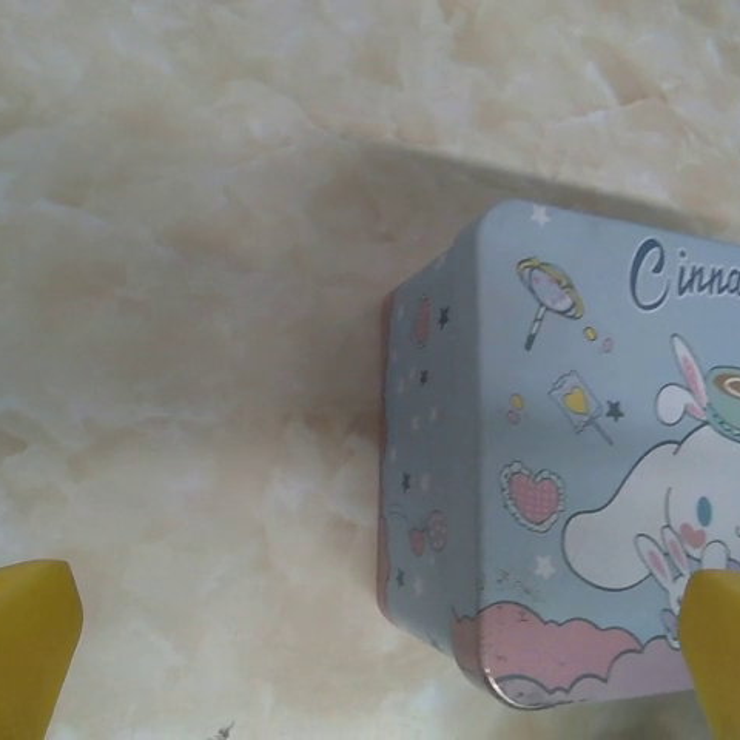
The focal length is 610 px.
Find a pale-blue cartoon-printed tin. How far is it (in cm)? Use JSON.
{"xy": [629, 407], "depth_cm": 16.5}
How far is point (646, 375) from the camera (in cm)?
16.9
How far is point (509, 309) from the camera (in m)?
0.157
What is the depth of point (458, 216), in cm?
24.6
